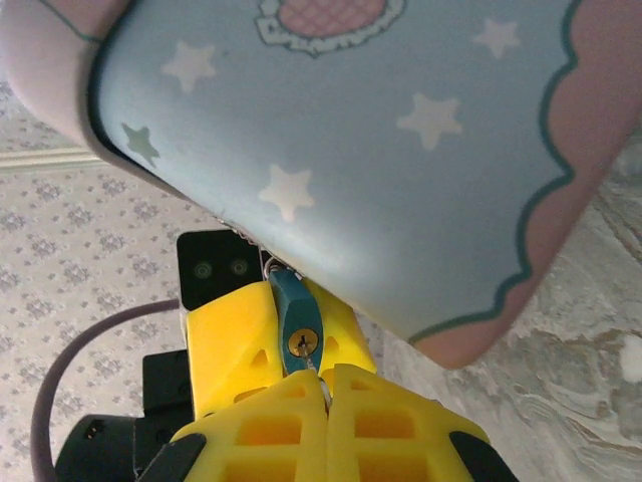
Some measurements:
Identify the one closer to the camera: the padlock seen at column 298, row 319 or the spot at column 510, row 398. -> the padlock seen at column 298, row 319
Now find how far the tin seen at column 401, row 151 is from the spot at column 510, row 398. (Unit: inches) A rough figure will do. Spell it out. -> ten inches
Does the spot at column 536, row 313 fall at a range of less than 3 inches from the camera? Answer yes or no. -> no
Find the depth of the tin seen at column 401, row 151. (Unit: inches) A rough figure will do. Spell it out. -> two inches
